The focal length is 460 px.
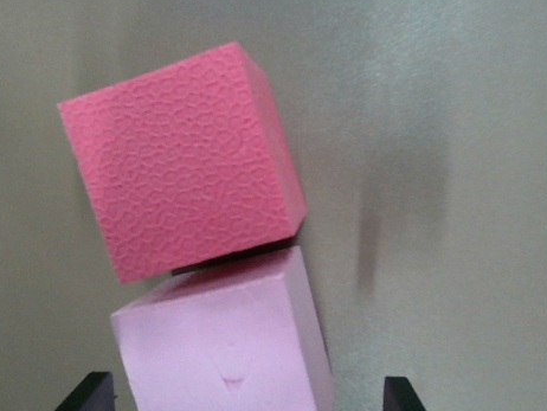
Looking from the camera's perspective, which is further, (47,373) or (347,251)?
(47,373)

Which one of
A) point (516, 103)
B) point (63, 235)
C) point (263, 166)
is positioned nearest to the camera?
point (263, 166)

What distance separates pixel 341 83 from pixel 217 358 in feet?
0.389

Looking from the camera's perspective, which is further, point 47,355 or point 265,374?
point 47,355

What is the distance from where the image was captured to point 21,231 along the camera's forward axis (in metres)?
0.216

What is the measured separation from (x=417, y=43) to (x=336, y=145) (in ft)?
0.168

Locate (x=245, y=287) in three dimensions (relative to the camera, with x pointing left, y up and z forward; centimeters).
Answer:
(0.9, -2.6, 14.3)

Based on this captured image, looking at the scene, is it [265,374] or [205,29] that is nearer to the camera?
[265,374]

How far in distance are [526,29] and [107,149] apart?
0.163m

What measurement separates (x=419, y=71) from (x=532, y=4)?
48mm

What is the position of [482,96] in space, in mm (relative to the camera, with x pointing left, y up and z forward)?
(-84, 44, 184)

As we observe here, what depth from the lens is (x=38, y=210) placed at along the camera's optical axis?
0.701ft

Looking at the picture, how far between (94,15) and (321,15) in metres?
0.098

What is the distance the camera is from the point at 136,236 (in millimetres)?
145

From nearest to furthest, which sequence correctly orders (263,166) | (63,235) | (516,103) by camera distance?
1. (263,166)
2. (516,103)
3. (63,235)

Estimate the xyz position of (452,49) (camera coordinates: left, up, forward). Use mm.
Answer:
(-71, 62, 184)

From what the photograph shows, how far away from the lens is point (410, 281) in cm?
19.4

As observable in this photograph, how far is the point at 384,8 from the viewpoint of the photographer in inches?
7.33

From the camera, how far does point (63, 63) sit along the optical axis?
20.6cm

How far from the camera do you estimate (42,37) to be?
0.206m

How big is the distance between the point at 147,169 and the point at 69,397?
7.0cm

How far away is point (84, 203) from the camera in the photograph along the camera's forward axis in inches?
8.28

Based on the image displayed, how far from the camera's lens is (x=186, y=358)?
0.483ft
